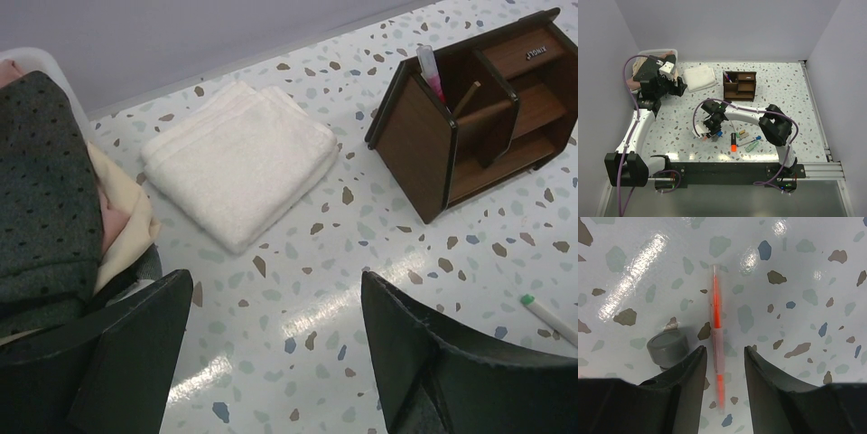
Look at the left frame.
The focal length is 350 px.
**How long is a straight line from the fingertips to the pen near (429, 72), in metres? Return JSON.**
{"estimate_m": 0.269}

